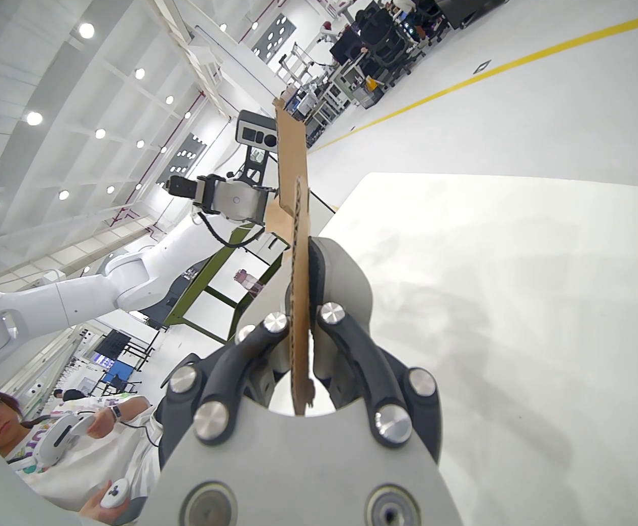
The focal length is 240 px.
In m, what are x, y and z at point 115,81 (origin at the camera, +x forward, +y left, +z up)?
(3.674, 3.499, 3.098)

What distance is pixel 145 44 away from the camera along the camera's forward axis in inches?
139.32

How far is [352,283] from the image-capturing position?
100 millimetres

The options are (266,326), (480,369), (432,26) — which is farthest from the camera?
(432,26)

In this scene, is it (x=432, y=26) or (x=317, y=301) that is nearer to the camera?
(x=317, y=301)

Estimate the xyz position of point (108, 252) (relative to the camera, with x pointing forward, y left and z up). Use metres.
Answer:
(5.445, 4.989, 0.250)

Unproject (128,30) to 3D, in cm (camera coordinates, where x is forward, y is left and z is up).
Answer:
(313.2, 290.7, 353.3)

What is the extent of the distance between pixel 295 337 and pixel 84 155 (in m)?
6.485

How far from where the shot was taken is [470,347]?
0.221m

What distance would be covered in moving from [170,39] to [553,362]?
20.018ft

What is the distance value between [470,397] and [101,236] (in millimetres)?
7614

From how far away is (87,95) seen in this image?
345.8 cm

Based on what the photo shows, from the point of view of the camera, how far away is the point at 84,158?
4.305 meters

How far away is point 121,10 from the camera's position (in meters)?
2.790

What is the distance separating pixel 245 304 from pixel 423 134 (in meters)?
1.574

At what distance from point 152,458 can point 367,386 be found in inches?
38.15

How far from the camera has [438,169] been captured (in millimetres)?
1254

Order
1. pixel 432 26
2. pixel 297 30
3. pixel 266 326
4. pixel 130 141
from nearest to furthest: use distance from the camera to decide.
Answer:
1. pixel 266 326
2. pixel 432 26
3. pixel 297 30
4. pixel 130 141

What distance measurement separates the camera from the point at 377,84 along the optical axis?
243.6 cm

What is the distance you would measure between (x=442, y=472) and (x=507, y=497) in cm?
4.8

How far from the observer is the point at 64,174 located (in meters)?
4.146

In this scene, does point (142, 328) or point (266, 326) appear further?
point (142, 328)

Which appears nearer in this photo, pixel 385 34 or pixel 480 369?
pixel 480 369
